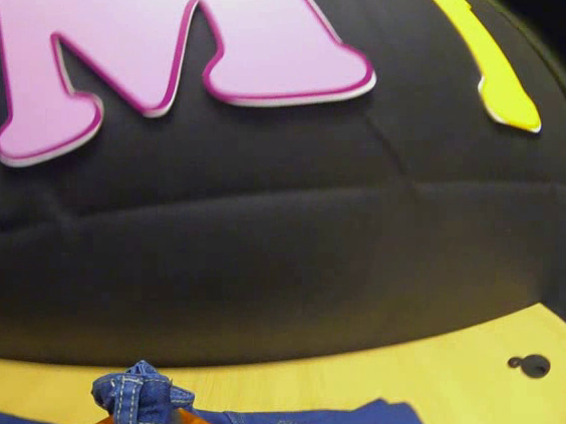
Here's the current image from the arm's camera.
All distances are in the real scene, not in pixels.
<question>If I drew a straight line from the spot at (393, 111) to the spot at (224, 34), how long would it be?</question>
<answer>~0.183m</answer>
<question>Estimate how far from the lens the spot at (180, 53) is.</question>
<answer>~0.261m</answer>
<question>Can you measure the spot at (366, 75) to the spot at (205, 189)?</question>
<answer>~0.219m</answer>
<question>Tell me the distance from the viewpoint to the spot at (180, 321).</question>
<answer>~0.331m</answer>
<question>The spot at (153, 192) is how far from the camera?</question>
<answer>~0.285m</answer>
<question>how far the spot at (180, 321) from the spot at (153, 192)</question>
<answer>~0.169m</answer>
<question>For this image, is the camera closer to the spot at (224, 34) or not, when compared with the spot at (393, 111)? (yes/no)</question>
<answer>yes</answer>
